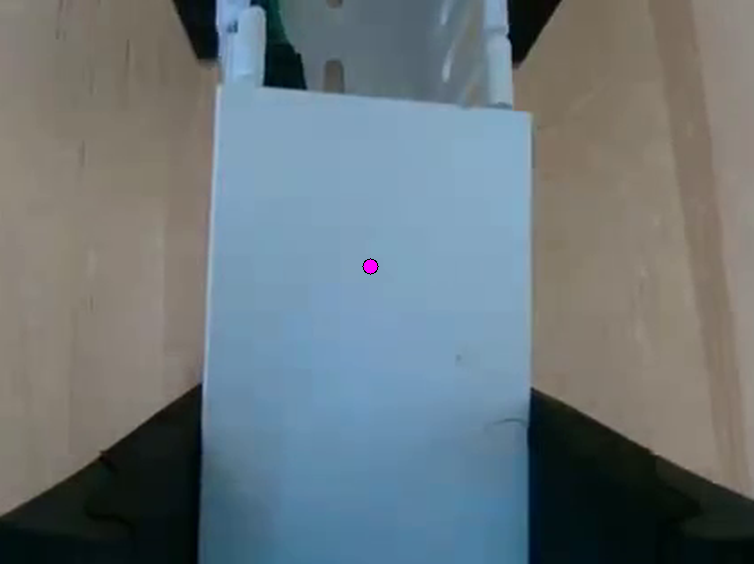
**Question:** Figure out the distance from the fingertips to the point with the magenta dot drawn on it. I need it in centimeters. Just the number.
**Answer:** 3.4

